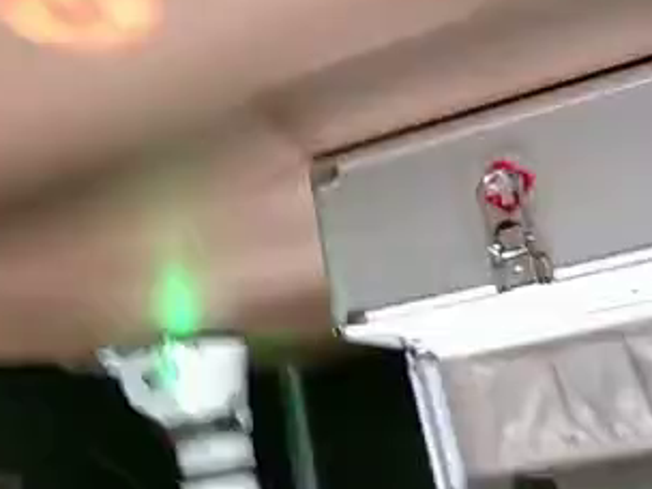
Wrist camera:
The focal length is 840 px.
The camera depth at pixel 623,110 is 48.5 centimetres.
Pixel 41,159 has a depth from the camera of 48.3 centimetres.
Measured from the camera, the open kit seen at 567,269 is 48.3 centimetres away.
Out of pixel 179,331 and pixel 179,114, closest to the camera is pixel 179,114.
The camera sees pixel 189,142 at a depth of 49.5 centimetres.
From the viewpoint of this photo, pixel 601,58 is 47.8 centimetres away.
